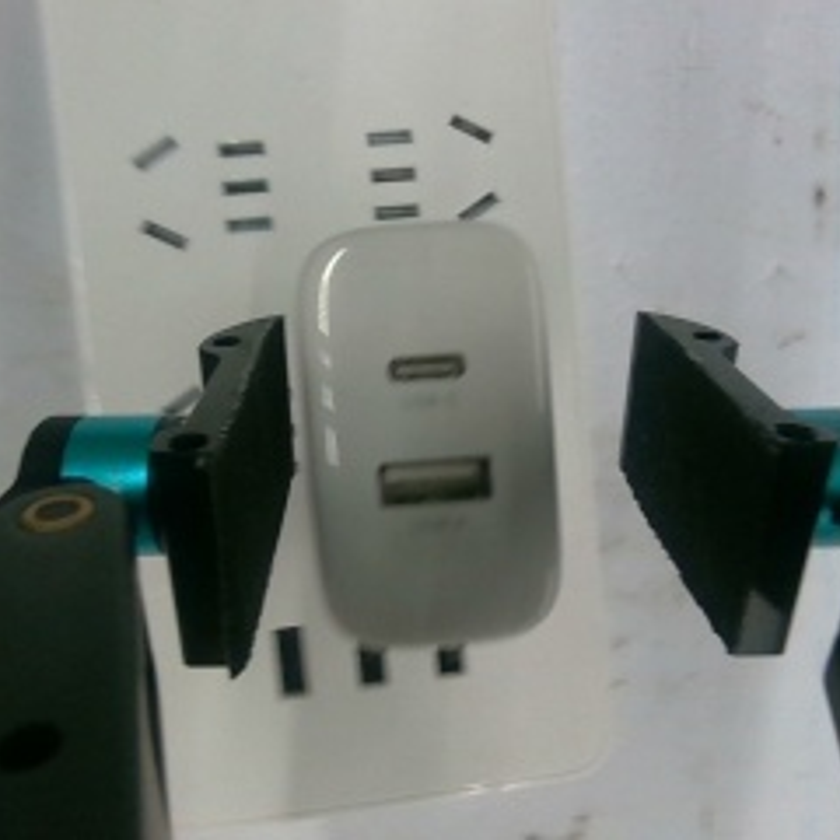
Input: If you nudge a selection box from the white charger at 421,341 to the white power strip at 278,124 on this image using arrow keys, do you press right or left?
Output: left
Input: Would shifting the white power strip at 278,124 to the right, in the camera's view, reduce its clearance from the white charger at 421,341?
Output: yes
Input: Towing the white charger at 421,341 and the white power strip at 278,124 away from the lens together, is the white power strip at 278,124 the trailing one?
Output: no
